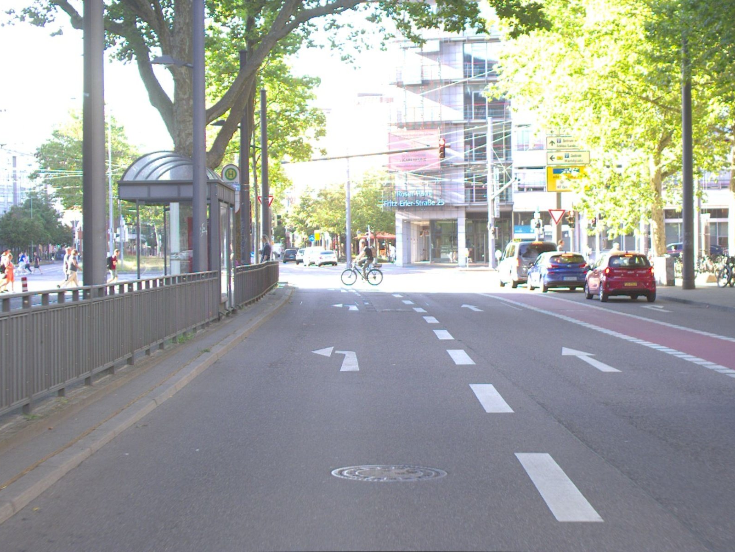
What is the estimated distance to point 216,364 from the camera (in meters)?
19.9

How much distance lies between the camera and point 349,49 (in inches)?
1893

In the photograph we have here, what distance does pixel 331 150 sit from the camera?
5745 centimetres

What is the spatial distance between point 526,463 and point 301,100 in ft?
156

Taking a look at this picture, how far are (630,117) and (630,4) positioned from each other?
13286mm

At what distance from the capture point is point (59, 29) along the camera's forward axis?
129ft

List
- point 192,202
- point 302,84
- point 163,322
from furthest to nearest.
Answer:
point 302,84, point 192,202, point 163,322

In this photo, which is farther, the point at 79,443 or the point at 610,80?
the point at 610,80

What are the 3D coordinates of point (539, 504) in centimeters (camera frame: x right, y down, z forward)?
(103, 136, 947)

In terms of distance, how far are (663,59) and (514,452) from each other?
4061cm

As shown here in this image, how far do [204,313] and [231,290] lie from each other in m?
4.70

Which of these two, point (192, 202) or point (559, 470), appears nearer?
point (559, 470)

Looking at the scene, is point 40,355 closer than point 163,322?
Yes

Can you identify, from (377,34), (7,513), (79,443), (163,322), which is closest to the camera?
(7,513)

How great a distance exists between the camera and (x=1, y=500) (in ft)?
29.8

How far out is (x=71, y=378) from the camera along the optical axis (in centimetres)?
1370

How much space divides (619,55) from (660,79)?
611cm

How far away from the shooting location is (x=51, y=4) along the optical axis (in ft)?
140

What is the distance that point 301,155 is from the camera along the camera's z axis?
60945 mm

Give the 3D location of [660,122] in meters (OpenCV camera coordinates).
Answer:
(11.86, -6.17, 63.55)

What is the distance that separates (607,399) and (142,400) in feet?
15.7

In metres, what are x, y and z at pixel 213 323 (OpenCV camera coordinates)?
(-2.51, 0.77, 25.73)

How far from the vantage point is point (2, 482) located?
968 cm
